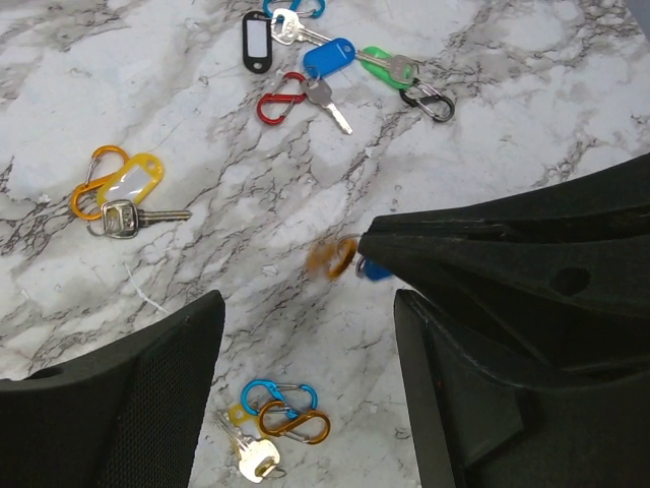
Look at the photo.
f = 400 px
| jaw tips to the black tag forward along the gripper's pointing direction | 231 mm |
| measured fingertip distance to the black clip | 250 mm |
| the blue-tagged key at (x=330, y=56) lateral side vs the fingertips | right |
| the yellow-tagged key at (x=122, y=193) or the green-tagged key at (x=382, y=63) nearest fingertips | the yellow-tagged key |
| side offset from the fingertips to the black tag | left: 45 mm |
